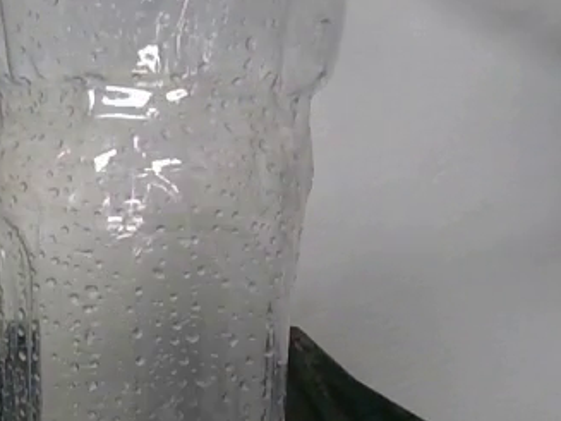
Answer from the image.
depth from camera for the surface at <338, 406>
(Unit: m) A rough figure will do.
Maybe 0.10m.
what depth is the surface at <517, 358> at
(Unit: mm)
It's 271mm away.
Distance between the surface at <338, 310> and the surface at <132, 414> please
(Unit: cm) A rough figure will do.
approx 15cm
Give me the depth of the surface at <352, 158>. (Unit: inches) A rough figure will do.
The camera is 10in from the surface at <352, 158>.
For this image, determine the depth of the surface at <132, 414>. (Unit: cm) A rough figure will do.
It's 11cm away.
